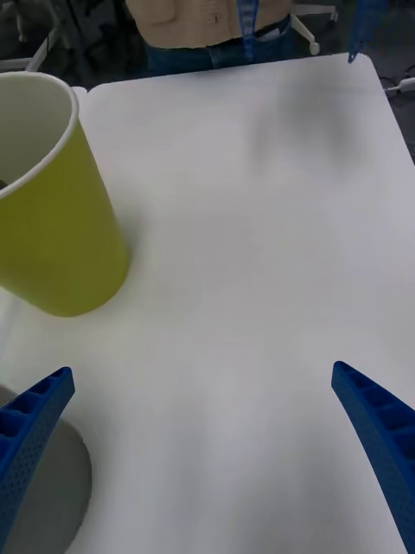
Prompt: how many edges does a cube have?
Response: 12 edges

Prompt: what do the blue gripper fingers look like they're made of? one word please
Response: plastic

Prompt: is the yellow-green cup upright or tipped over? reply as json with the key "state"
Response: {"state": "upright"}

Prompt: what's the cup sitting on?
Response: a white table

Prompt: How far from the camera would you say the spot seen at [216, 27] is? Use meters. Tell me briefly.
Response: The spot seen at [216, 27] sits about 0.634 metres away.

